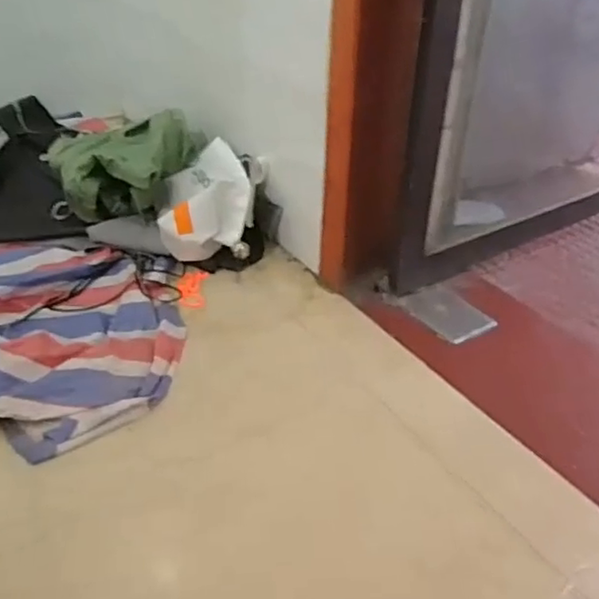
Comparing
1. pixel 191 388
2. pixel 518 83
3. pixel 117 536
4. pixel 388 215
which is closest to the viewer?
pixel 117 536

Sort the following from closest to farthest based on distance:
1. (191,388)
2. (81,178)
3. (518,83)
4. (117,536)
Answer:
(117,536) → (191,388) → (81,178) → (518,83)

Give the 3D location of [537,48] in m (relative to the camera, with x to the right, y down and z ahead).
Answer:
(0.658, -0.700, 1.716)

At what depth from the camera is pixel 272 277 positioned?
1.49 meters

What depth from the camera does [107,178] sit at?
1.54 metres

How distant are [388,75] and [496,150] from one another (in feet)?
2.14

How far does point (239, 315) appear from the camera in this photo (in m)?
1.37

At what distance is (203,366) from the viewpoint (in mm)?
1223

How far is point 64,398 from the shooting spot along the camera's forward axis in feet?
3.76

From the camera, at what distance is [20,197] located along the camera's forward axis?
5.588 feet

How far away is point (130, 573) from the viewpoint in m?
1.06

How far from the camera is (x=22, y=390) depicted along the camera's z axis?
3.747 feet

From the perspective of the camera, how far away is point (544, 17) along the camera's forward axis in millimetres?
1678

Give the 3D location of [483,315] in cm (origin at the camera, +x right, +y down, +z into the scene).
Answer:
(39.7, 3.2, 137.7)

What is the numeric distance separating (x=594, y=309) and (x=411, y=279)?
1.575 feet

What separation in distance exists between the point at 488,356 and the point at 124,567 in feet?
2.63

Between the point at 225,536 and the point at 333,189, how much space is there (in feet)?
2.46

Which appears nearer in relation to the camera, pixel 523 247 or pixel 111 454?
pixel 111 454

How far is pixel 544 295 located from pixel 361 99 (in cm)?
71.8

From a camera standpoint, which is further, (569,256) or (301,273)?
(569,256)

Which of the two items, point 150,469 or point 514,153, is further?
point 514,153

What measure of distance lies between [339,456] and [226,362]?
33.0 centimetres

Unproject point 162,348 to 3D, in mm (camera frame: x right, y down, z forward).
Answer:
(-278, 96, 1264)
